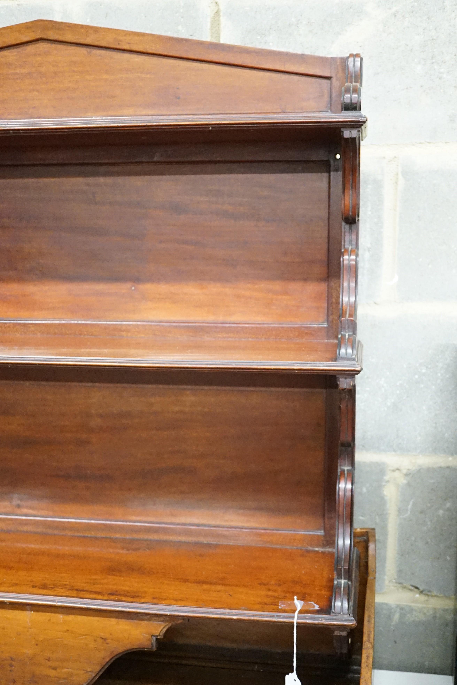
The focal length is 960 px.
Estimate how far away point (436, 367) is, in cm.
139.9
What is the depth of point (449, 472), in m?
1.416
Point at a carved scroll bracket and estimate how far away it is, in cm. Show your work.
Position in the image: (345, 500)
Edge pixels: (341, 613), (347, 379)
Span in pixels = √((347 − 341)² + (613 − 379)²) = 234 px
Real span ≈ 29.5 cm
Distance from the camera = focal length × real span / span in pixels = 960 × 29.5 / 234 = 121.0 cm
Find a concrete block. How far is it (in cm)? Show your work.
Position in the image: (371, 227)
Edge pixels: (369, 300), (372, 155)
Span in pixels = √((372 − 369)² + (300 − 155)²) = 145 px
Real span ≈ 20.9 cm
Distance from the camera = focal length × real span / span in pixels = 960 × 20.9 / 145 = 138.4 cm
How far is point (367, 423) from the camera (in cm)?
142.5
